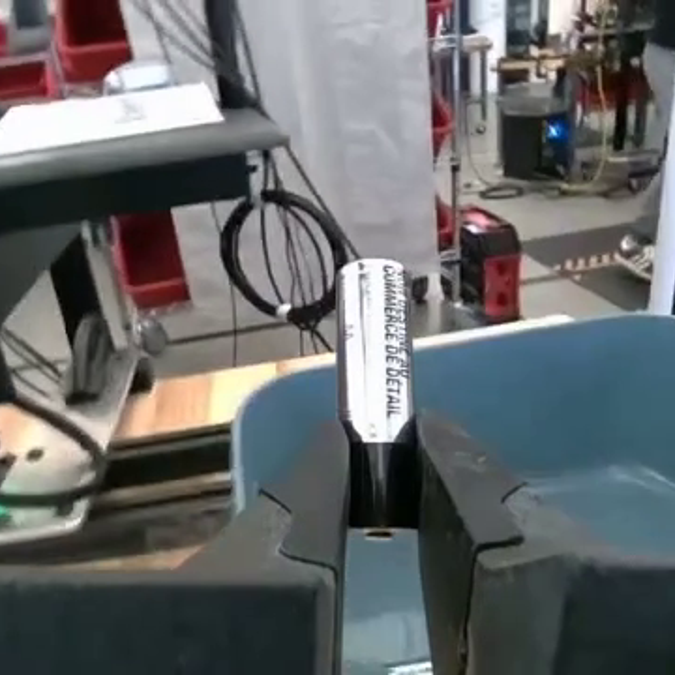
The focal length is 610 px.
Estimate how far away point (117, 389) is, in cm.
39.4
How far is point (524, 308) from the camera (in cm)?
247.1
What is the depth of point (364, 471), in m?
0.10
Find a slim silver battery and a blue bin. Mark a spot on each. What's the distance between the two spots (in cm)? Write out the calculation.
Slim silver battery: at (372, 287), depth ≈ 11.4 cm
Blue bin: at (597, 400), depth ≈ 28.1 cm
Offset in the image plane ≈ 13.0 cm
Depth offset = 28.1 - 11.4 = 16.7 cm
Straight-line distance = √(offset in the image plane² + depth offset²) = √(13.0² + 16.7²) = 21.2 cm
